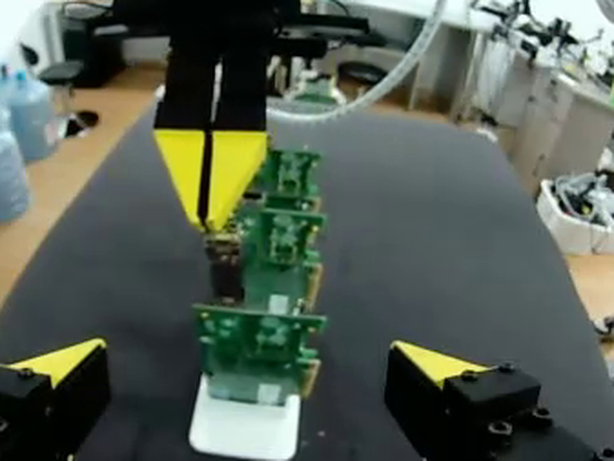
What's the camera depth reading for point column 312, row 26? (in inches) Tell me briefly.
Roughly 6.5 in.
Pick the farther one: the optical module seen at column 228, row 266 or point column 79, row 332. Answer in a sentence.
Point column 79, row 332, it's more distant.
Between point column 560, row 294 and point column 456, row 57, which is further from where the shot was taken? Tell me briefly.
Looks like point column 456, row 57.
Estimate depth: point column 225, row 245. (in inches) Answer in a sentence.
It's about 6.2 in away.
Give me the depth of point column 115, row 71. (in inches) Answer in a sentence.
Point column 115, row 71 sits about 101.5 in away.
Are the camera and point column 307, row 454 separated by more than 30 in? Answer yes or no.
no
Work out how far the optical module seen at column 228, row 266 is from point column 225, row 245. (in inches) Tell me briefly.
Around 0.6 in, point to point.
